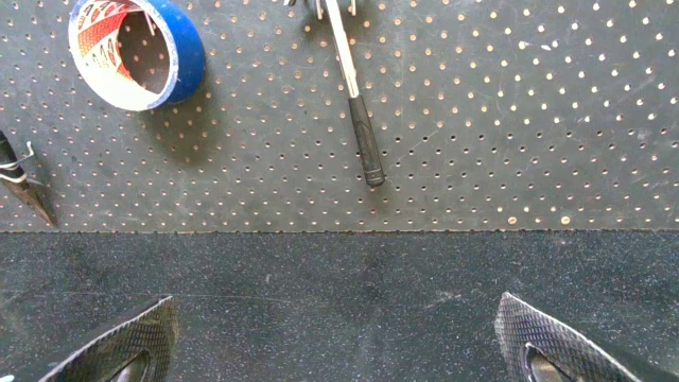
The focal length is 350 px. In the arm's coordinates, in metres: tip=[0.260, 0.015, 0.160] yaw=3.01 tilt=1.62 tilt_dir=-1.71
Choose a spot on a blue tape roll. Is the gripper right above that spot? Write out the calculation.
Blue tape roll: at (98, 15)
Spot straight below the gripper: below the image
Error right in the image ~ -0.215 m
Error up in the image ~ 0.244 m
Image right, in the arm's axes = (cos(yaw), sin(yaw)) = (cos(3.01), sin(3.01)) = (-0.991, 0.131)
Image up, in the arm's axes = (-sin(yaw), cos(yaw)) = (-0.131, -0.991)
Move = error right * image right + error up * image up = -0.215 * (-0.991, 0.131) + 0.244 * (-0.131, -0.991) = (0.181, -0.270) m
Goal = tip + move = (0.260, 0.015) + (0.181, -0.270) = (0.441, -0.255) m
Length of the move = sqrt(0.181**2 + (-0.270)**2) = 0.325 m
Lined up (within 0.02 m)? 0.325 >= 0.02, so no
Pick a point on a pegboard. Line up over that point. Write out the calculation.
Pegboard: at (520, 89)
Spot straight below the gripper: below the image
Error right in the image ~ 0.137 m
Error up in the image ~ 0.235 m
Image right, in the arm's axes = (cos(yaw), sin(yaw)) = (cos(3.01), sin(3.01)) = (-0.991, 0.131)
Image up, in the arm's axes = (-sin(yaw), cos(yaw)) = (-0.131, -0.991)
Move = error right * image right + error up * image up = 0.137 * (-0.991, 0.131) + 0.235 * (-0.131, -0.991) = (-0.167, -0.215) m
Goal = tip + move = (0.260, 0.015) + (-0.167, -0.215) = (0.093, -0.200) m
Length of the move = sqrt((-0.167)**2 + (-0.215)**2) = 0.272 m
Lined up before the move (within 0.02 m)? 0.272 >= 0.02, so no
